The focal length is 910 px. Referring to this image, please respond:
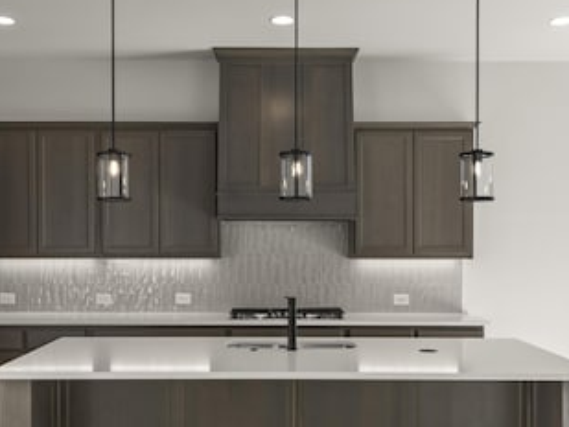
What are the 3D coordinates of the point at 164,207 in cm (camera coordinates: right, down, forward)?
(-89, -5, 682)

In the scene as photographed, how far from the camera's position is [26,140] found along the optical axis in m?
6.86

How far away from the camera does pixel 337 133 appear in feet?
21.4

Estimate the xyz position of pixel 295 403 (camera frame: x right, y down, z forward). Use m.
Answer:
(0.05, 0.90, 4.28)

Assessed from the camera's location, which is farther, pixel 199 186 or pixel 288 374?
pixel 199 186

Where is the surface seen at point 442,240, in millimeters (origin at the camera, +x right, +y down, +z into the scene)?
(1169, 198, 6739)

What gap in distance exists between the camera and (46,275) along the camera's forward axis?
715cm

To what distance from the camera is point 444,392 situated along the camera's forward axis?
169 inches

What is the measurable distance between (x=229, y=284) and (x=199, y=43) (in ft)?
6.07

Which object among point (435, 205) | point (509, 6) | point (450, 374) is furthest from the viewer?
point (435, 205)

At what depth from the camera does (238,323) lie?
6457mm

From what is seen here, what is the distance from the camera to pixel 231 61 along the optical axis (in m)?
6.59

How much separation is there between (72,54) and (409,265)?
3.04 meters

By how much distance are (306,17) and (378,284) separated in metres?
2.27

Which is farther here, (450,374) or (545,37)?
(545,37)

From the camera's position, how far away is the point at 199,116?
7.18 metres

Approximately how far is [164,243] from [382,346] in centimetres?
258

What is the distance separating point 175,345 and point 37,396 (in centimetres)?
88

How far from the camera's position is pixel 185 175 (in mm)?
6819

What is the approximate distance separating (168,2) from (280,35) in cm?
103

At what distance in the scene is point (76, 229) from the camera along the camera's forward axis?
6840 millimetres

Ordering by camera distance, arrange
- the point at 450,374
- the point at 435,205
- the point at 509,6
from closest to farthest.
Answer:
the point at 450,374, the point at 509,6, the point at 435,205
